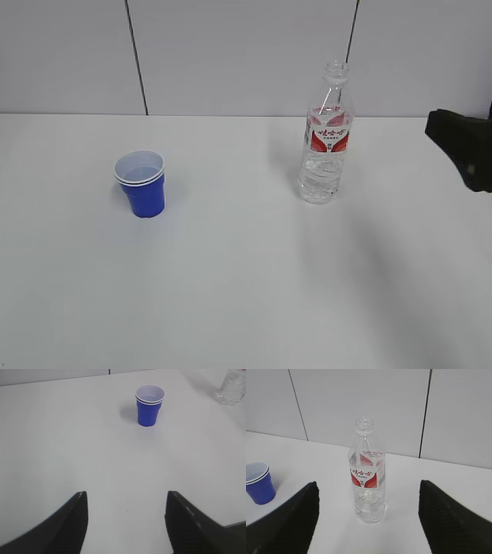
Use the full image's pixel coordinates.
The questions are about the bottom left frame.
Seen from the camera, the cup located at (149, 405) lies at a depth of 43.9 cm.
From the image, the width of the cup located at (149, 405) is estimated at 6.0 cm.
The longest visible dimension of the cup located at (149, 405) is 10.2 cm.
